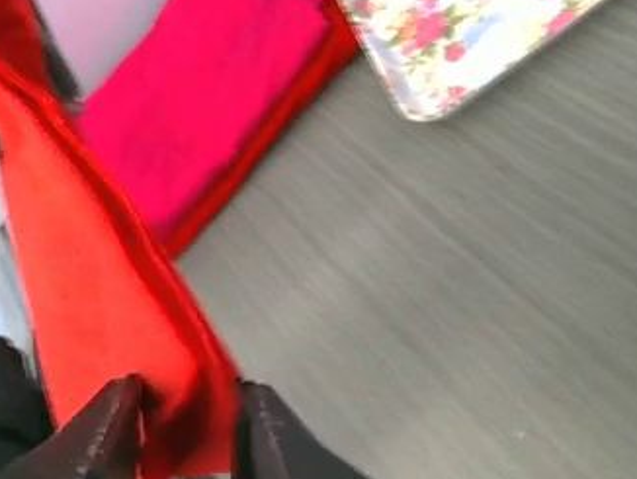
> Locate a napkin with one point. Answer 'None' if you can't see it.
(71, 229)
